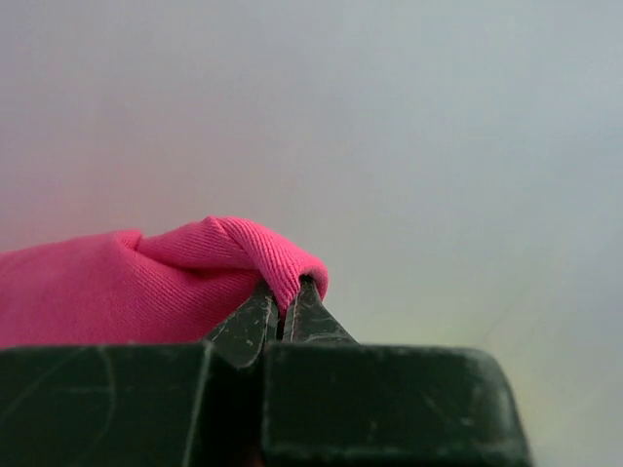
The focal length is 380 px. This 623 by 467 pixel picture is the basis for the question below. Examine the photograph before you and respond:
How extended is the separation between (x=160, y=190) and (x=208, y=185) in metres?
0.047

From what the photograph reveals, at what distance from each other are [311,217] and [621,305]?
2.624 ft

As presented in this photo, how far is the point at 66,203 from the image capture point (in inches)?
13.08

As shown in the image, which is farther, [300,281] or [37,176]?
[37,176]

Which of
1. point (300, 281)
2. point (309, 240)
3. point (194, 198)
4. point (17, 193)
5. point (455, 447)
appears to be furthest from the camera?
point (309, 240)

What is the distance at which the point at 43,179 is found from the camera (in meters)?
0.319

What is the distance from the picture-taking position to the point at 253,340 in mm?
81

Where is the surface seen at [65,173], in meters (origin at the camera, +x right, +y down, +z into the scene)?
(-0.213, -0.052, 0.325)

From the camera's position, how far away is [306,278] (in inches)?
5.26

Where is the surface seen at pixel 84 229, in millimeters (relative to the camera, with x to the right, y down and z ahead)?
(-210, -4, 347)

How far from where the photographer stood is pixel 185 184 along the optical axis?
378 millimetres

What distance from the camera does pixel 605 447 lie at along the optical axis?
0.829m

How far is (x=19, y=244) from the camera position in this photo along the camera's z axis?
0.326 m

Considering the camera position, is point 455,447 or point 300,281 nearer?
point 455,447

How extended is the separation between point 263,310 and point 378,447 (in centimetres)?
7.4

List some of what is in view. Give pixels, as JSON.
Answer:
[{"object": "pink trousers", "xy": [117, 288]}]

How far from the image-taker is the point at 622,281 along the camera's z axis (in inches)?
33.63

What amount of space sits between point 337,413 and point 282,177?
40.6 cm
